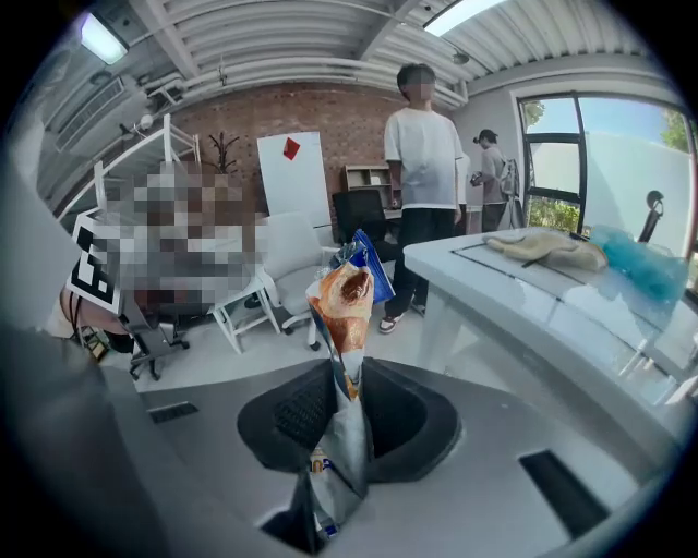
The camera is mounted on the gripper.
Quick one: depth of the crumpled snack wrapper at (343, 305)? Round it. 10cm
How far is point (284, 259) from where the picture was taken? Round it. 116cm
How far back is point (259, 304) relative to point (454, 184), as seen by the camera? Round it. 86cm
